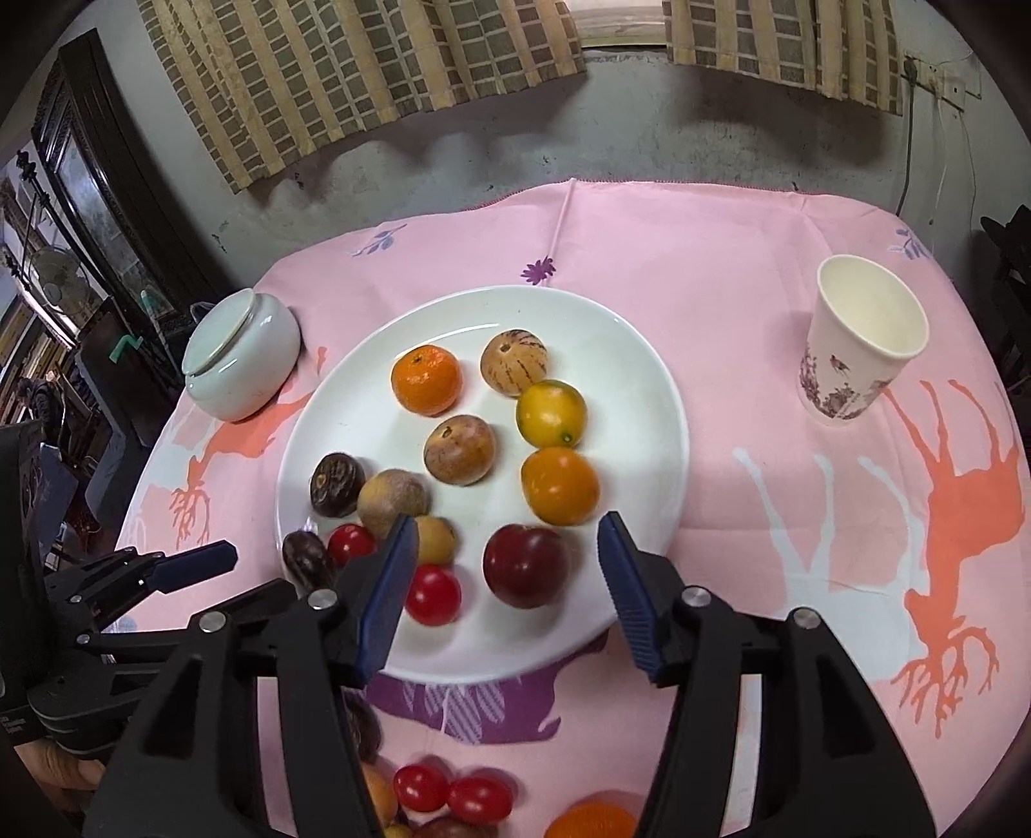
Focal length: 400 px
Now determine: the pink cloth at pixel (728,254) or the white oval plate at pixel (635,440), which is farther from the camera?
[a] the pink cloth
[b] the white oval plate
a
the large orange at pixel (424,376), width
[a] 15 millimetres
[b] 31 millimetres
[c] 21 millimetres
[d] 45 millimetres
d
Need depth of the white ceramic jar at pixel (245,347) from the camera.
[a] 2111 millimetres
[b] 567 millimetres
[c] 294 millimetres
[d] 1094 millimetres
c
distance from camera to the large orange at pixel (424,376)?
[a] 958 millimetres
[b] 481 millimetres
[c] 241 millimetres
c
